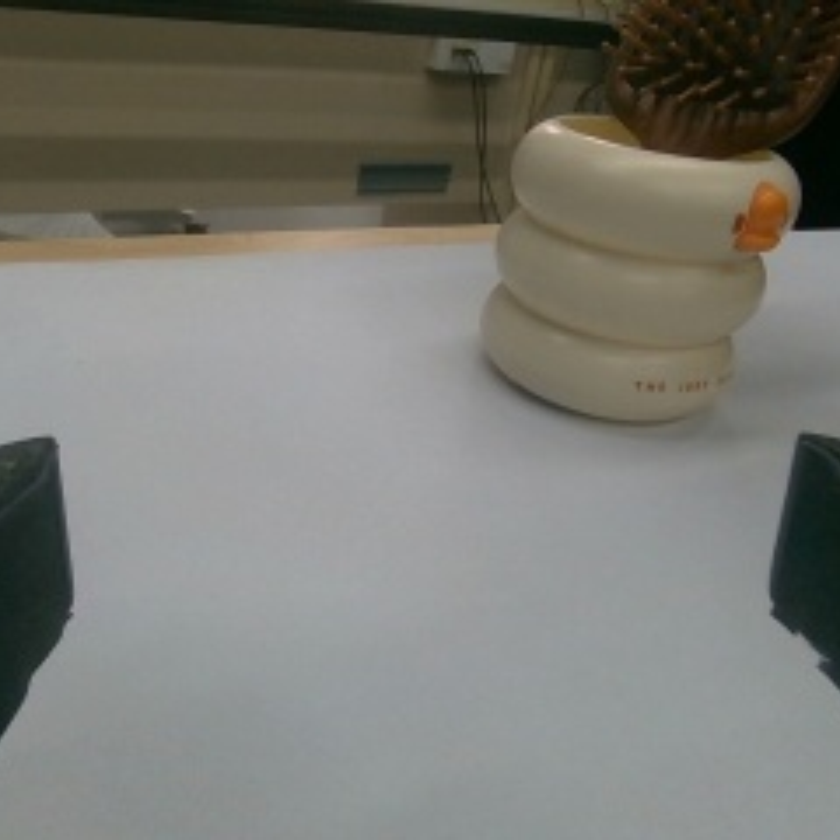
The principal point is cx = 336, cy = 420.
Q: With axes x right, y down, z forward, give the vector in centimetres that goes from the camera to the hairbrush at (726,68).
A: (13.8, -12.5, 26.7)
